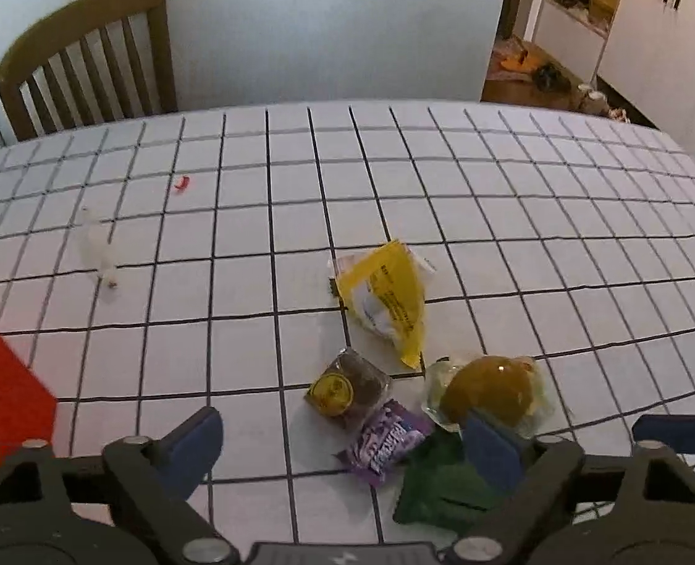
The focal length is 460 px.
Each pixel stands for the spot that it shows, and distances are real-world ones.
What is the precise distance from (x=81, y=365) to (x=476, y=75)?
3.908 feet

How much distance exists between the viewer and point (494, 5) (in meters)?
0.968

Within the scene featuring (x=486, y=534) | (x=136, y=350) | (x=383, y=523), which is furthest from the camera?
(x=136, y=350)

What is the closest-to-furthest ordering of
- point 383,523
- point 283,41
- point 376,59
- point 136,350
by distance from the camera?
point 383,523, point 136,350, point 283,41, point 376,59

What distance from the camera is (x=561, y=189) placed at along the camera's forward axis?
36.2 centimetres

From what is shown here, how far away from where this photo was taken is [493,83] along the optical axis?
2.185 metres

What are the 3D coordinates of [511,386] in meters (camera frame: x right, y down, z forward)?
(0.079, 0.049, 0.210)

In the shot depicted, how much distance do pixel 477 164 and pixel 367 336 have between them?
19.8 centimetres

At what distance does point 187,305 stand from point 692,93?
215.1 cm

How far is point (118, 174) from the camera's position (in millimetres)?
338

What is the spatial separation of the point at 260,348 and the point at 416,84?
1.058m

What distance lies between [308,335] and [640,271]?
25.9 centimetres

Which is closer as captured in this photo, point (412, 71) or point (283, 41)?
point (283, 41)

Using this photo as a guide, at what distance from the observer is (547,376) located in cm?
24.6

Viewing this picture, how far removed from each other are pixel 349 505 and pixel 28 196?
34.5 centimetres

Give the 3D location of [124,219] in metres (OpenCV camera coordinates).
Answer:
(-0.161, -0.047, 0.305)

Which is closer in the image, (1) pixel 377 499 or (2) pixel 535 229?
(1) pixel 377 499

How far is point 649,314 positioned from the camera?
0.281 m

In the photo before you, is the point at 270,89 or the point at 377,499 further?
the point at 270,89

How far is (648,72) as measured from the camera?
167.5 centimetres

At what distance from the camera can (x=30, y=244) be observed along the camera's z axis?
0.285 m

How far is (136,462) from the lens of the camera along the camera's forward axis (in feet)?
0.280

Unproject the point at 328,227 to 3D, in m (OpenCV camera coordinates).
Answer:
(-0.012, -0.037, 0.309)
